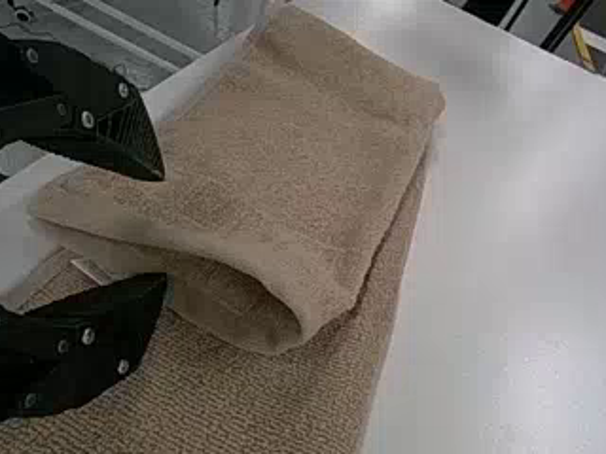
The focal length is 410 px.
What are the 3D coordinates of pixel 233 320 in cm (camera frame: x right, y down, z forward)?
(-3.3, 4.5, 19.9)

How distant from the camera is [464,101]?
17.44 inches

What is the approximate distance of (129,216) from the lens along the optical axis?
218 millimetres

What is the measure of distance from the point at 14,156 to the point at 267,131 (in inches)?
49.52

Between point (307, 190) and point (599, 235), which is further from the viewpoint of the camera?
point (599, 235)

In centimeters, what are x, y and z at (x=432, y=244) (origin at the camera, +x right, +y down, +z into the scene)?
(8.9, 1.2, 28.1)

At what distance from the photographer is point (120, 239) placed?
20.8 centimetres

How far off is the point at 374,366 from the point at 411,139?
0.661 ft

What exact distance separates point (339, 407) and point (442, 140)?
27.0 centimetres

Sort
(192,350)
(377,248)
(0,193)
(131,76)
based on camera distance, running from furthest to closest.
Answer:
(131,76) → (377,248) → (0,193) → (192,350)

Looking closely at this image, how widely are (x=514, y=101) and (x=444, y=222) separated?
0.277m

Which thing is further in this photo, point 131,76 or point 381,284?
point 131,76

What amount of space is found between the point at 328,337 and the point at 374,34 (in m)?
0.409

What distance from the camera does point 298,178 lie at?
27.7cm

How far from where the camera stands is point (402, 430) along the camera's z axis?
19.2 cm

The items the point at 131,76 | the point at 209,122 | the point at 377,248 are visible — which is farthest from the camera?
the point at 131,76

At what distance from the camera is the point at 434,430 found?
19.7cm

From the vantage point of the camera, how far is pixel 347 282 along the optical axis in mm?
229

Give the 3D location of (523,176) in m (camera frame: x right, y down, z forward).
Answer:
(0.205, -0.047, 0.376)

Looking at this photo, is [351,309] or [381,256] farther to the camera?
[381,256]

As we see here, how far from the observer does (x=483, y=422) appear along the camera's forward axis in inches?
8.13

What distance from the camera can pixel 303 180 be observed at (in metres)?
0.278

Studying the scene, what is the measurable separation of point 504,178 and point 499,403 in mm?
217
